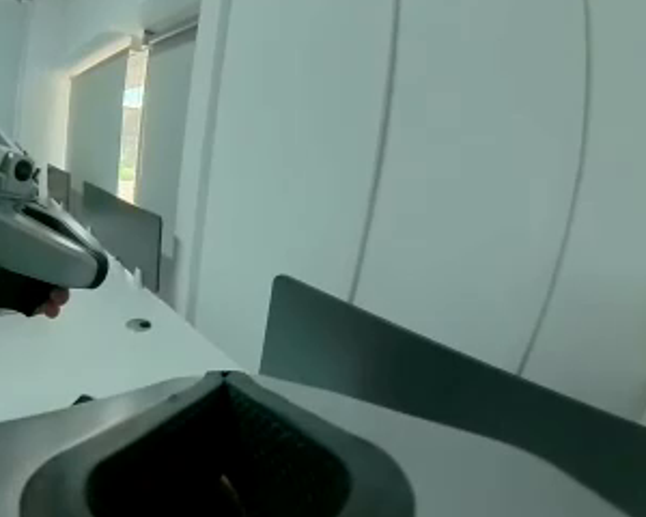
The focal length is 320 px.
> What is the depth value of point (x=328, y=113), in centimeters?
59.4 cm
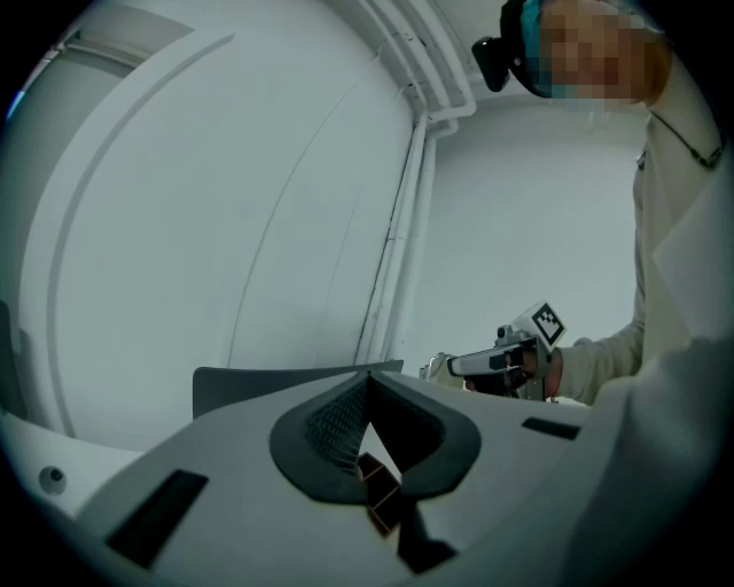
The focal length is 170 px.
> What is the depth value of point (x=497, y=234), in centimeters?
93.2 cm
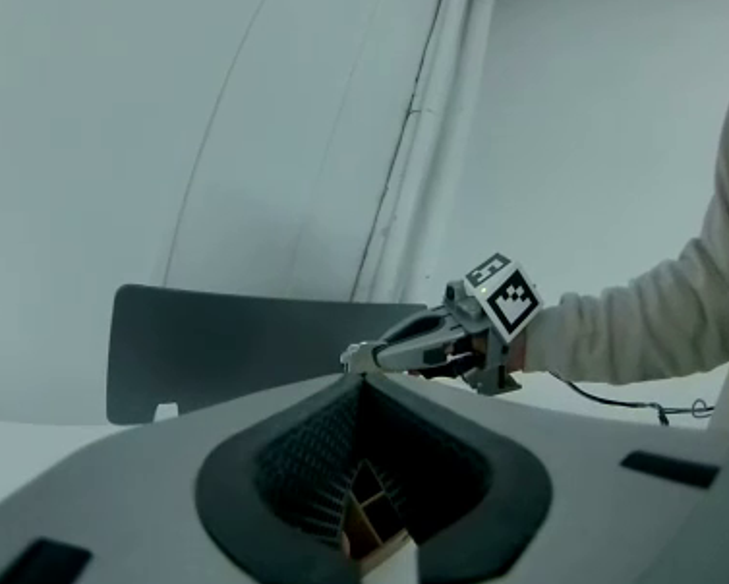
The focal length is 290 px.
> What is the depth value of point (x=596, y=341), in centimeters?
30.0 cm
